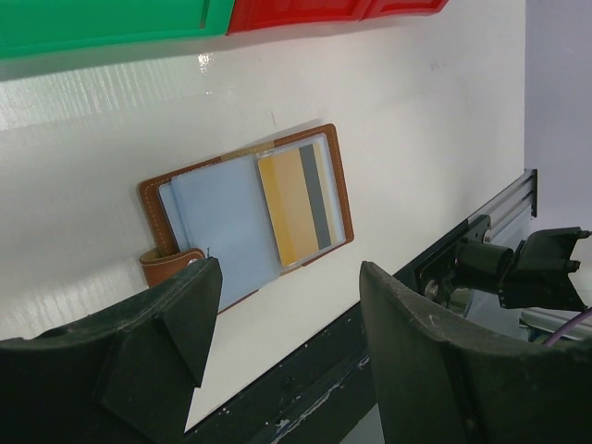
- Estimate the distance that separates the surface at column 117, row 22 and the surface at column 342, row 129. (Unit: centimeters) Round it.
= 20
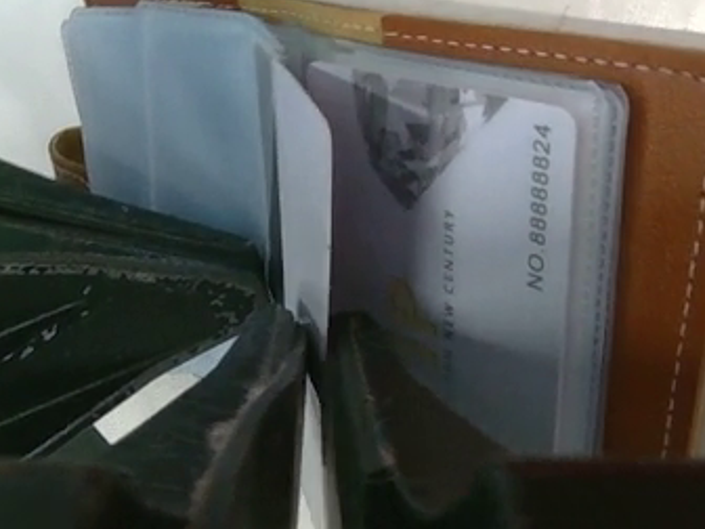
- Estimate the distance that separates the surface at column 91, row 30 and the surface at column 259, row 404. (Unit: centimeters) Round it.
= 12
